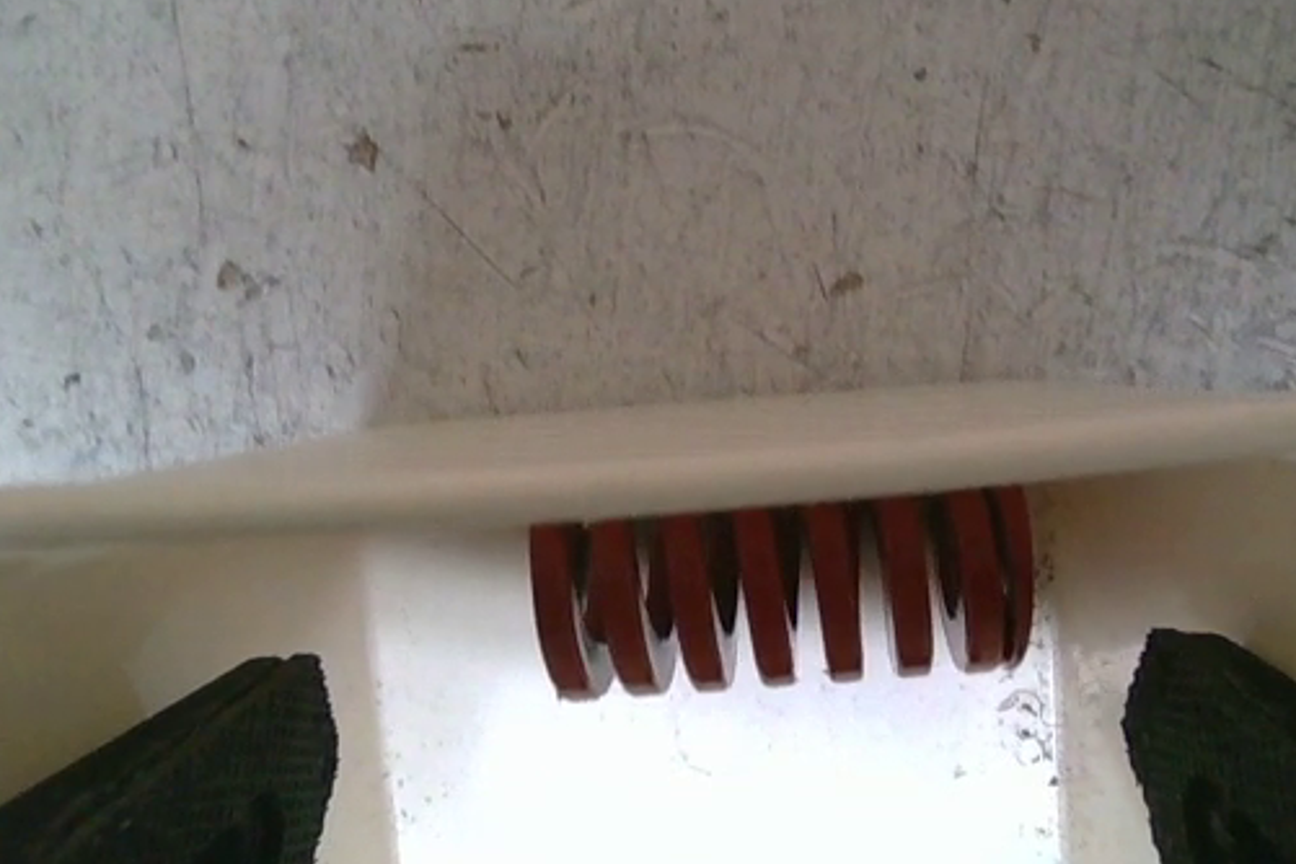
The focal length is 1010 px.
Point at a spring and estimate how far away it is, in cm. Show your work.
Pixel: (635, 596)
Edges: (533, 613), (1033, 575)
Size in the image = √((1033 − 533)² + (613 − 575)²) = 501 px
Physical size ≈ 5.4 cm
Distance = focal length × physical size / size in the image = 1010 × 5.4 / 501 = 10.9 cm
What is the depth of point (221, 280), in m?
0.13
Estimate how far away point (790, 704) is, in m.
0.13
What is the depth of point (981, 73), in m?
0.13
